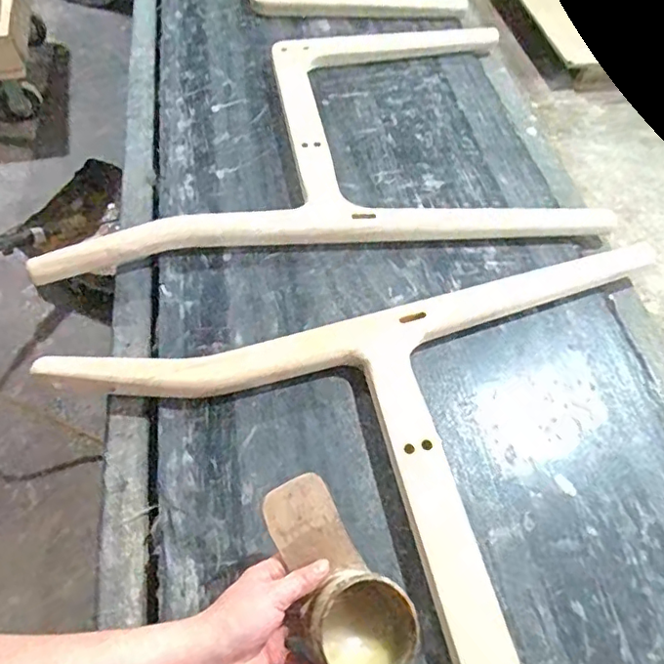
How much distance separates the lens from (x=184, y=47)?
1045mm

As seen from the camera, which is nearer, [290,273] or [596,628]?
[596,628]

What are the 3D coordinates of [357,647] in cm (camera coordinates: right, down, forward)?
(2.1, 25.6, 45.8)

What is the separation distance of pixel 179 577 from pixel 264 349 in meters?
0.252

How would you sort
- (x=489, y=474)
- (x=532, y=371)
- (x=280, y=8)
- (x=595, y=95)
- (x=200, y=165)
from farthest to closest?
1. (x=595, y=95)
2. (x=280, y=8)
3. (x=200, y=165)
4. (x=532, y=371)
5. (x=489, y=474)

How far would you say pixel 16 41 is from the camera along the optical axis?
1.880 metres

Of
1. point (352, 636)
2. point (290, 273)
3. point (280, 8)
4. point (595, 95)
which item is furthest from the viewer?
point (595, 95)

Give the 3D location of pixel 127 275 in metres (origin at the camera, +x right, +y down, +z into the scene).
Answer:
(-0.273, -0.075, 0.753)

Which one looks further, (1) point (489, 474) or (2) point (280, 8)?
(2) point (280, 8)

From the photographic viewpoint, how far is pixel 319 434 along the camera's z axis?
24.47 inches

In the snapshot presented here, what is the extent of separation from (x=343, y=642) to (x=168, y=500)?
0.733 ft

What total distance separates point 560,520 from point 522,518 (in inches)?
1.52

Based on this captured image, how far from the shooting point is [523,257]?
77.8 centimetres

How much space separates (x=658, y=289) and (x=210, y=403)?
1.511 meters

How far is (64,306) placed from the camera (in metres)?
1.568

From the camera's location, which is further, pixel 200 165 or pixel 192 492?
pixel 200 165

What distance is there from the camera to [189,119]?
933 mm

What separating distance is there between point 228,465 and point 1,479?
963 millimetres

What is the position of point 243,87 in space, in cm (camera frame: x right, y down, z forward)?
(-15.4, -42.7, 98.5)

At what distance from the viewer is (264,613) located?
1.379ft

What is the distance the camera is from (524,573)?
1.805ft

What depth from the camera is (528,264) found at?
0.770 m

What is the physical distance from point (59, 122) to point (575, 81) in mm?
2017
